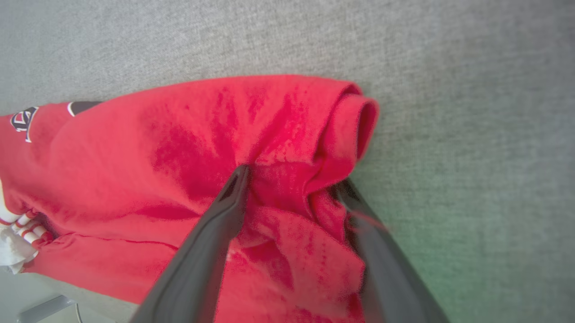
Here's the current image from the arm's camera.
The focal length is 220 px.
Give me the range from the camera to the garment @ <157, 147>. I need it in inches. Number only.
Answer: 4.2
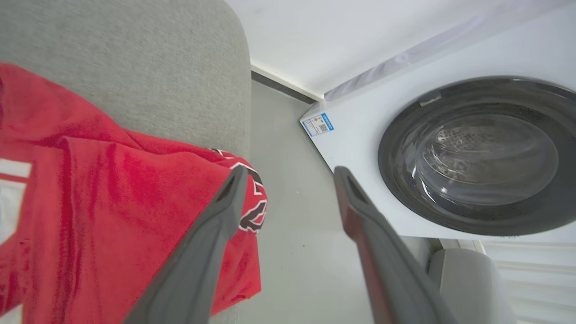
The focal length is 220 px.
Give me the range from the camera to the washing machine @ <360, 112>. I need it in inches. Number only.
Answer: 26.1
